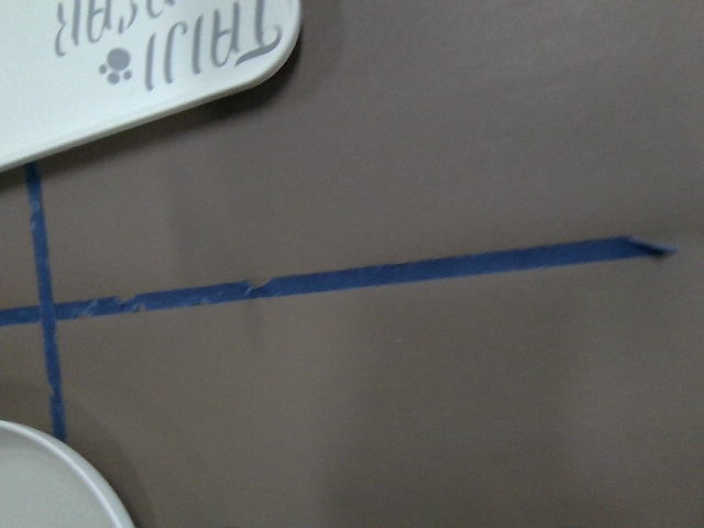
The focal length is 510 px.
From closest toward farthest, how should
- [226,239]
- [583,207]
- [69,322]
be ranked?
[583,207] < [226,239] < [69,322]

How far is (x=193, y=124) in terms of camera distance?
0.884ft

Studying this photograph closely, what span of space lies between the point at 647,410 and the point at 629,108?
13.2 cm

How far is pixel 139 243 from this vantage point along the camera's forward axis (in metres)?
0.28

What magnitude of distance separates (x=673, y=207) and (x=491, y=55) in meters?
0.10

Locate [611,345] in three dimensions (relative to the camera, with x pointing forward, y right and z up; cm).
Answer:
(22.5, 11.4, -3.7)

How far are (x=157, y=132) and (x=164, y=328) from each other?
0.11 m

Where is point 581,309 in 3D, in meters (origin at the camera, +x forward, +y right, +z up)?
(0.228, 0.102, -0.021)

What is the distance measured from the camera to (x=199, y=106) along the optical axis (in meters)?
0.27

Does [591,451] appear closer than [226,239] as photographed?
Yes

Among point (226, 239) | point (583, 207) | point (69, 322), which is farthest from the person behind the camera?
point (69, 322)

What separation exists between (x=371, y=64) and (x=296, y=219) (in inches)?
3.31

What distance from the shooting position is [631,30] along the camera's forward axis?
220 millimetres

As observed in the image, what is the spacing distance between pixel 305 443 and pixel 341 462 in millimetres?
21

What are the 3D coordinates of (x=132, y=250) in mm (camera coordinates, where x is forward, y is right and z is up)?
(280, -122, 7)

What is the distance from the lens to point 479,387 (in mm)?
238

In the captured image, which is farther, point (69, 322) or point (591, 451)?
point (69, 322)

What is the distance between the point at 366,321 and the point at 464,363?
0.166 feet

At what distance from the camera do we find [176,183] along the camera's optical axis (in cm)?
27.3

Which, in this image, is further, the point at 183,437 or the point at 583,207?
the point at 183,437

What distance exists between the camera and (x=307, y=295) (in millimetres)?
257

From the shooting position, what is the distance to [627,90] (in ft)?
0.72

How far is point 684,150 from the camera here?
217 mm
